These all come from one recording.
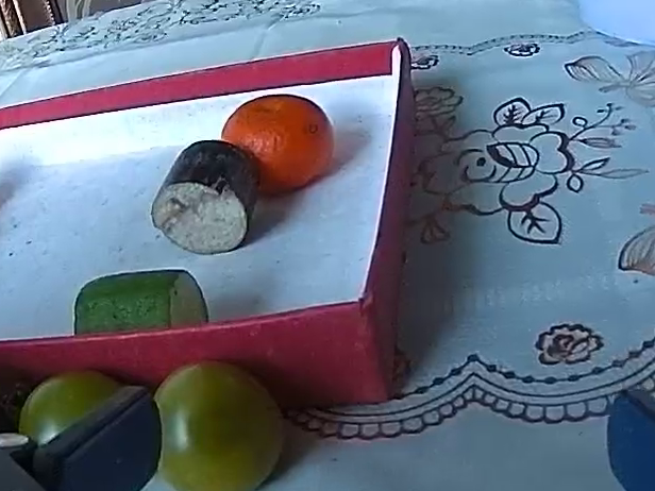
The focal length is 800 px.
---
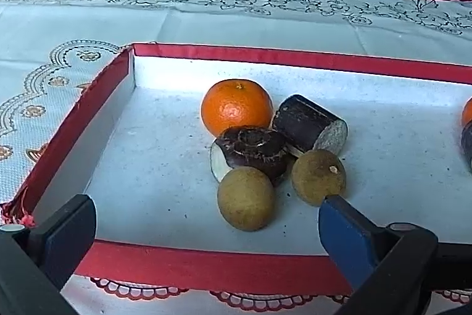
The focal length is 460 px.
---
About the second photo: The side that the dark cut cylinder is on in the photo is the right.
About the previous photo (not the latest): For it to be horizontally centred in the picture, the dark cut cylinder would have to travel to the right.
